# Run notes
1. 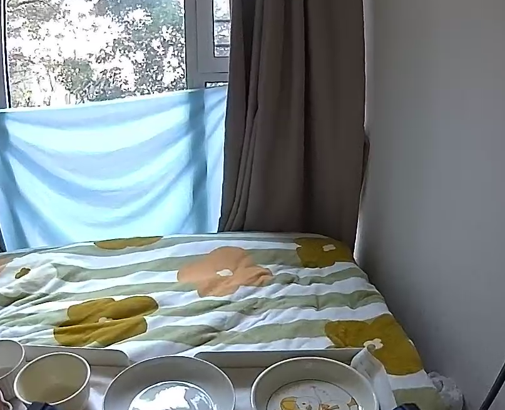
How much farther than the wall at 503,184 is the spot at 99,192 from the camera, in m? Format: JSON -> {"result_m": 0.93}
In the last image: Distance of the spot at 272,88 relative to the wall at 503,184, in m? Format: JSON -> {"result_m": 0.95}
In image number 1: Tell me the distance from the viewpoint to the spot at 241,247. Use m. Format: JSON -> {"result_m": 1.36}
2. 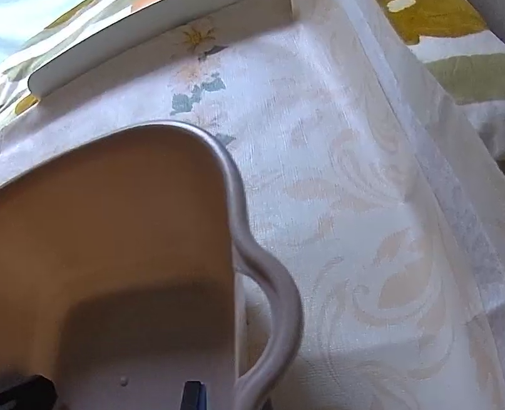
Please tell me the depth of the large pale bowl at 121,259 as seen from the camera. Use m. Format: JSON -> {"result_m": 0.16}
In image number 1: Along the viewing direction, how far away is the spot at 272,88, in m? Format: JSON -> {"result_m": 1.46}
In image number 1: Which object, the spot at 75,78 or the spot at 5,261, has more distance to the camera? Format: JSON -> {"result": "spot at 75,78"}
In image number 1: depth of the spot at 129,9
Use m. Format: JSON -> {"result_m": 1.51}
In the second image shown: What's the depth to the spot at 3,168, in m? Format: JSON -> {"result_m": 0.29}
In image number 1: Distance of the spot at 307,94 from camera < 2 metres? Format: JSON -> {"result": true}
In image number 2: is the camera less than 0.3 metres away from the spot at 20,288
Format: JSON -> {"result": true}
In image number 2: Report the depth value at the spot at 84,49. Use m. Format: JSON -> {"result_m": 0.28}
